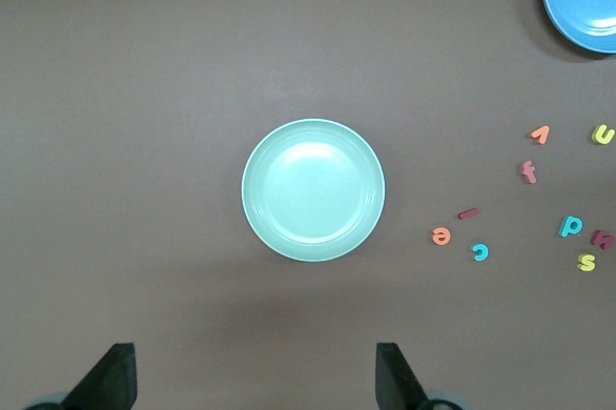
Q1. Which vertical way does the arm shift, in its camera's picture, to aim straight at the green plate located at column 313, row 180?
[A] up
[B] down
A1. [A]

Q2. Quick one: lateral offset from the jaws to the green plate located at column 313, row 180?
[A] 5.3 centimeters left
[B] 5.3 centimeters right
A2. [B]

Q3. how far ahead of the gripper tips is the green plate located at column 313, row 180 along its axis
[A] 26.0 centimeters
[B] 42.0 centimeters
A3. [B]

